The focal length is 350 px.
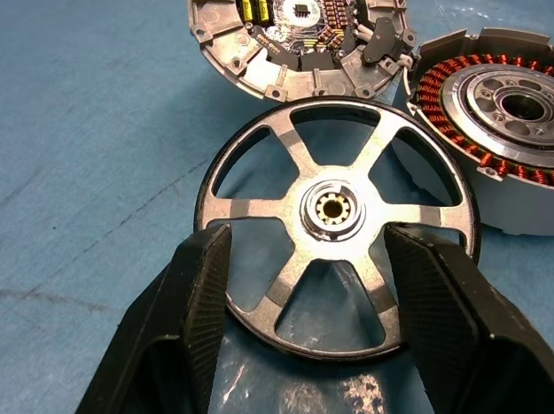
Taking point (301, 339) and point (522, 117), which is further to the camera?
point (522, 117)

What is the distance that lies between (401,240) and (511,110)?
0.283 ft

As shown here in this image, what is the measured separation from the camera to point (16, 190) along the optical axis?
133mm

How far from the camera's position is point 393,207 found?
102mm

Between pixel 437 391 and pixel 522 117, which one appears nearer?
pixel 437 391

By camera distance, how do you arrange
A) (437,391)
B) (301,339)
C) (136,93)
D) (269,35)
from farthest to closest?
1. (136,93)
2. (269,35)
3. (301,339)
4. (437,391)

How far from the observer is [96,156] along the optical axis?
0.476ft

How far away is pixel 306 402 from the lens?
0.316 feet

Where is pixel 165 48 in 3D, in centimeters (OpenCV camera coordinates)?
(-6.3, -9.0, 19.5)

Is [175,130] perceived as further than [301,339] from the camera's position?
Yes

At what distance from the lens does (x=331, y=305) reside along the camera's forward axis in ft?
0.370

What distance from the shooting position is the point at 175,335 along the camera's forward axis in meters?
0.060

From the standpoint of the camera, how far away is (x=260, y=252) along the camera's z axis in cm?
12.1

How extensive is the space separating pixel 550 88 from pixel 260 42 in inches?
4.57

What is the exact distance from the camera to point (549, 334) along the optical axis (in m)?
0.108

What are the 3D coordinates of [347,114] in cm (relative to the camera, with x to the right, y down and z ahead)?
(2.5, -3.2, 12.1)

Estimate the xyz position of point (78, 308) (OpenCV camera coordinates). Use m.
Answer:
(-0.063, 0.032, 0.108)

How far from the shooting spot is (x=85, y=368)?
0.099 metres

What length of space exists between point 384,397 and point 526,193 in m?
0.079

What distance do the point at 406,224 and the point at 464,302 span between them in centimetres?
4.1

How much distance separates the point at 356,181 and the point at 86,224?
0.097 m

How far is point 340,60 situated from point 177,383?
123 millimetres

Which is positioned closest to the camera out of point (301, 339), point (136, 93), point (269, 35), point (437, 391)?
point (437, 391)
